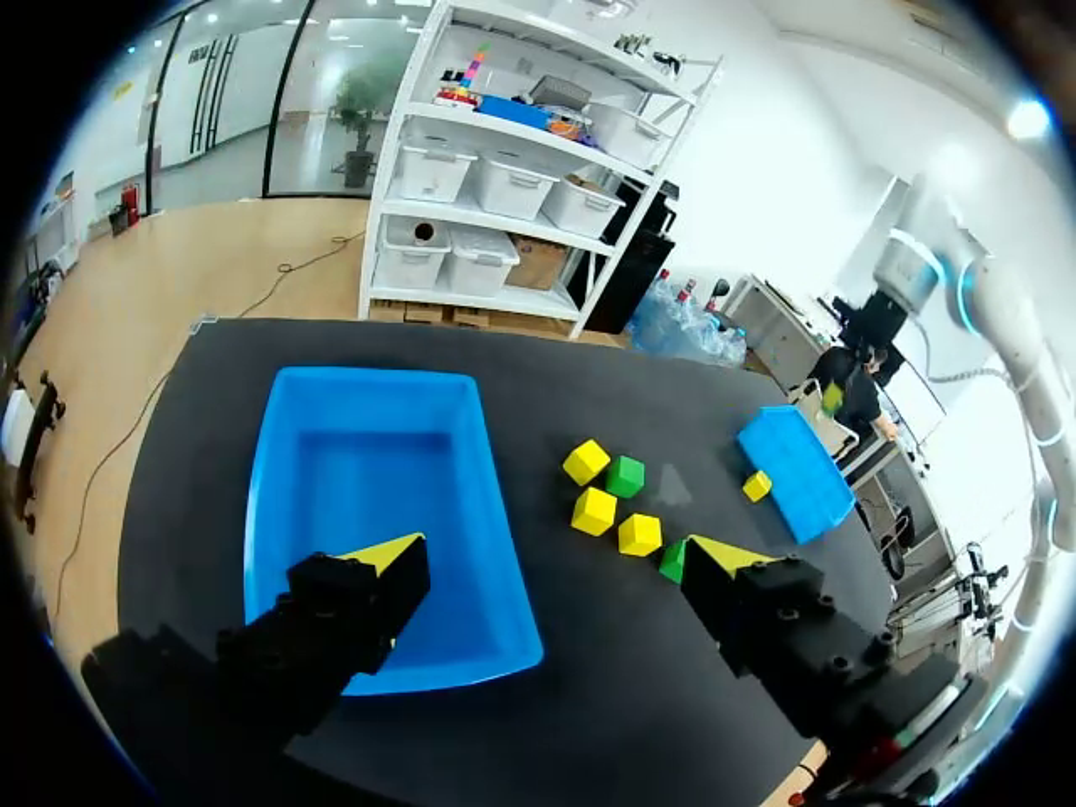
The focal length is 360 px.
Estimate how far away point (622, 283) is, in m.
1.813
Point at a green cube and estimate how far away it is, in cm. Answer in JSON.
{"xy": [626, 478], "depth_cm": 34.6}
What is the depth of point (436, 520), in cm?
26.7
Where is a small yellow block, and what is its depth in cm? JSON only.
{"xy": [584, 463], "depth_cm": 34.2}
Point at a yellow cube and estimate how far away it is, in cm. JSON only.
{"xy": [596, 508], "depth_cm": 30.7}
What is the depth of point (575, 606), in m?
0.265
